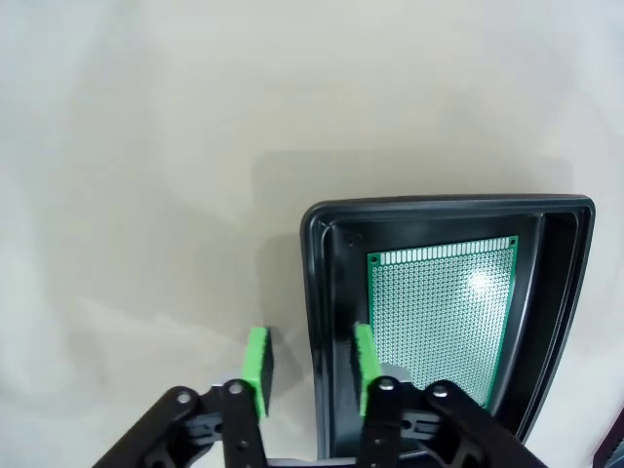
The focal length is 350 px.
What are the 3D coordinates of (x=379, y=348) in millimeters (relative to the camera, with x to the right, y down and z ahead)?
(35, 57, 173)

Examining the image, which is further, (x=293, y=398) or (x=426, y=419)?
(x=293, y=398)

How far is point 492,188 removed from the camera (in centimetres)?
15.2

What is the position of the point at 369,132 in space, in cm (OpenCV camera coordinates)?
(2.4, -4.4, 14.1)

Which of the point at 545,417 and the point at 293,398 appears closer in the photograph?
the point at 293,398

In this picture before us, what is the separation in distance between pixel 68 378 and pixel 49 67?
18.0 centimetres

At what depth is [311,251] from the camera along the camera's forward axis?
12.2 centimetres

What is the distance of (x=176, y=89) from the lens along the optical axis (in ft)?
0.426

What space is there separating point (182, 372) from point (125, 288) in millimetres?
56

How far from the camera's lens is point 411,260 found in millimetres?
160

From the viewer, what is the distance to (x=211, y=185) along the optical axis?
0.471 feet

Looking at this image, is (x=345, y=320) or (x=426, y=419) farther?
(x=345, y=320)

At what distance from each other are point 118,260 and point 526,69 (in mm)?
218

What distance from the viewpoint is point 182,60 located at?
0.126m

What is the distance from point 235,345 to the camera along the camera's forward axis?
168 mm

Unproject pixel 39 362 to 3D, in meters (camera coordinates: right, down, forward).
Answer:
(-0.175, 0.079, 0.167)

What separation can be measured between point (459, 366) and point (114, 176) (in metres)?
0.206

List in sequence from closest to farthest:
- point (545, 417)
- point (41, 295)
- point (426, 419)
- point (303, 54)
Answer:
point (426, 419), point (303, 54), point (41, 295), point (545, 417)

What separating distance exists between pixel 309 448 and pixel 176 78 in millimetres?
218

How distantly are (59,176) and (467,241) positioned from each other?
200 millimetres

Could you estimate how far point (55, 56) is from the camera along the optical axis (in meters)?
0.118

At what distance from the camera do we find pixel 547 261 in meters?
0.155

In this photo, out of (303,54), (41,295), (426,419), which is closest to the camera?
(426,419)
